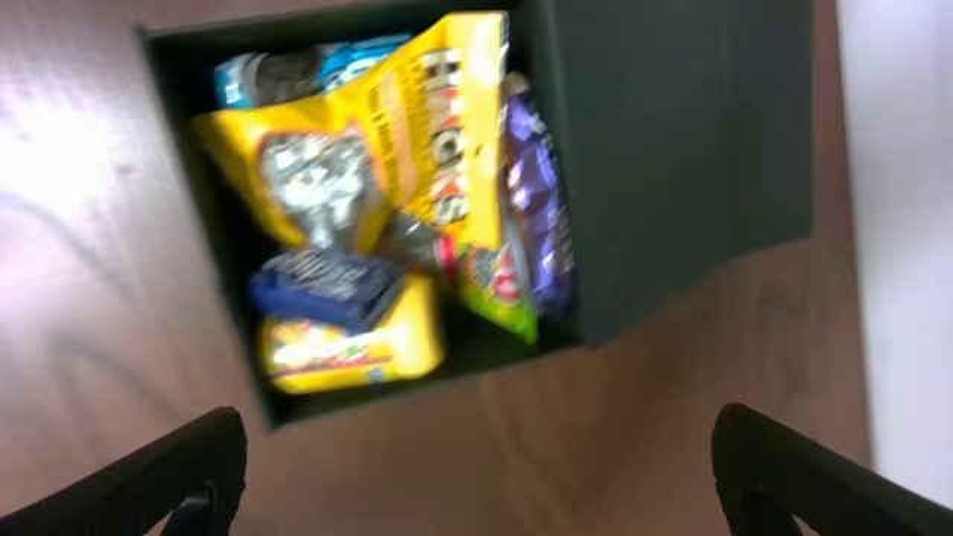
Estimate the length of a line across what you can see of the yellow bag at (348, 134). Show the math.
Actual size ≈ 15.0 cm
Opposite edges: (202, 139), (501, 129)
Size in pixels = √((501 − 202)² + (139 − 129)²) = 299 px
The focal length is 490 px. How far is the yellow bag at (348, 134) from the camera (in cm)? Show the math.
Depth = focal length × actual size ÷ size in pixels = 490 × 15.0 ÷ 299 = 24.6 cm
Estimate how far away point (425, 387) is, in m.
0.269
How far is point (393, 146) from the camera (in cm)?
23.6
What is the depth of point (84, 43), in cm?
26.0
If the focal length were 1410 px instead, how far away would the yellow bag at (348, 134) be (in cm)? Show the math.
Depth = focal length × actual size ÷ size in pixels = 1410 × 15.0 ÷ 299 = 70.7 cm
